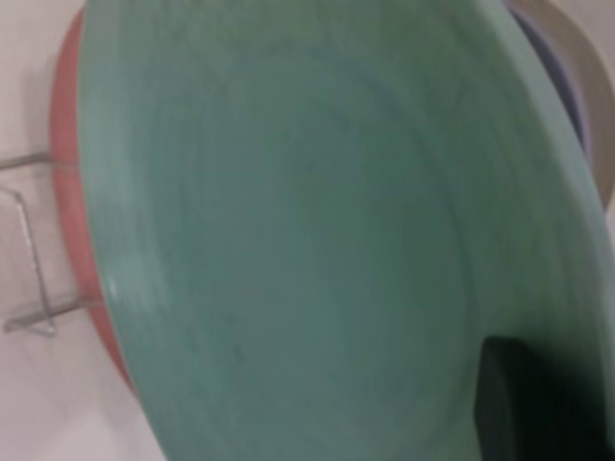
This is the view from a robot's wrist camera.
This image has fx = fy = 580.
what is distance of the point at (484,439) to the camera
Around 4.6 inches.
Report the depth value at the point at (536,429).
Around 3.5 inches.
What is the depth value of the point at (18,361)?
Around 13.3 inches.
Estimate the distance between the camera and the point at (39,179).
Around 13.5 inches.
Is the point at (519,438) at less than 8 inches from the camera?
Yes.
